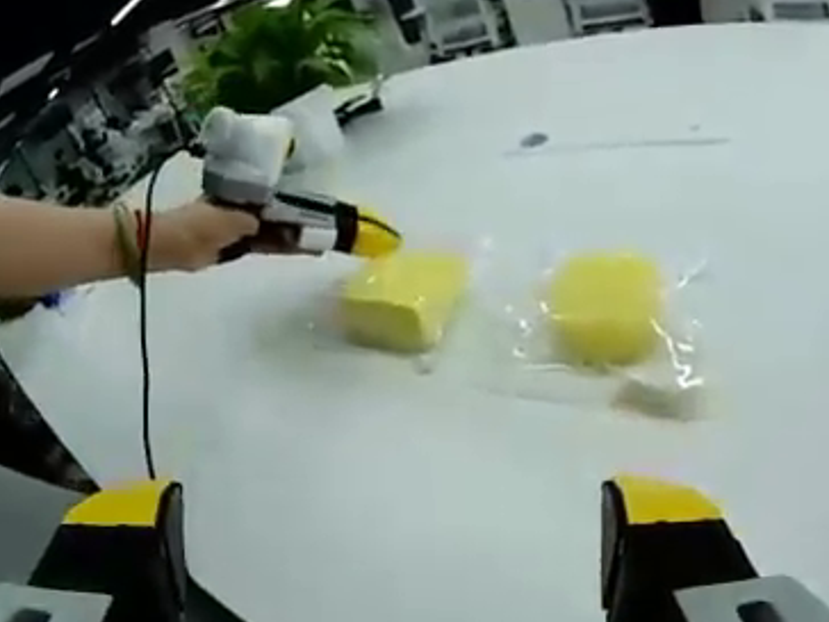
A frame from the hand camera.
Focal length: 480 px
Disregarding distance from the camera, which is smaller: the yellow silicone block at (x=399, y=301) or the green plant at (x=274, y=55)? -> the yellow silicone block
Taking the green plant as the fixed target, in which direction, right or left, must the yellow silicone block at (x=399, y=301) travel within the frame? -> left
Seen from the camera, does the yellow silicone block at (x=399, y=301) appear farther or closer than the green plant? -> closer
Compared with the green plant, is the yellow silicone block at (x=399, y=301) down or up in the picture? -> down
